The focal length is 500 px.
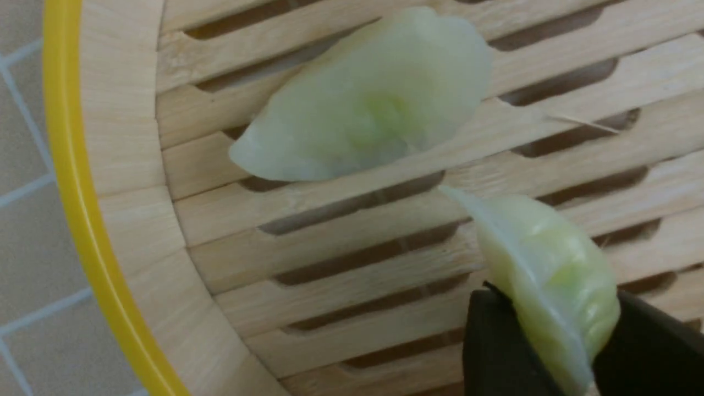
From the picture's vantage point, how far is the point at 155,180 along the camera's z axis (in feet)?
0.468

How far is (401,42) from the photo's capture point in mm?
125

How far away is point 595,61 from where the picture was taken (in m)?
0.132

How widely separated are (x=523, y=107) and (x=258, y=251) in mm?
86

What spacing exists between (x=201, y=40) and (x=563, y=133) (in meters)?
0.104

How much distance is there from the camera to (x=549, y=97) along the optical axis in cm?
13.5

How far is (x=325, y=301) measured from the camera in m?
0.150

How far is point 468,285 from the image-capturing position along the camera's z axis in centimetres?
14.4

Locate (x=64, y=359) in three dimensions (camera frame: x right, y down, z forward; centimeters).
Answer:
(-10.2, 5.4, 17.5)

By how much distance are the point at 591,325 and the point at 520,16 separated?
8.1 cm

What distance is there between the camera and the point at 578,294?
9.9cm

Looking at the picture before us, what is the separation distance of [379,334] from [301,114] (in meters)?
0.070

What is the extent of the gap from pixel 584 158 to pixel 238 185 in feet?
0.319

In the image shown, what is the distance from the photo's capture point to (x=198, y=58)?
0.462 ft

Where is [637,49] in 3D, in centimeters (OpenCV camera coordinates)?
(7.4, -4.1, 13.1)

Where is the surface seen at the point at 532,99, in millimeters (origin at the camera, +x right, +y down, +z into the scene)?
(48, -29, 136)

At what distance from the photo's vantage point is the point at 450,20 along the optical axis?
0.421ft

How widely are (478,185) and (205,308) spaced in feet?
0.283
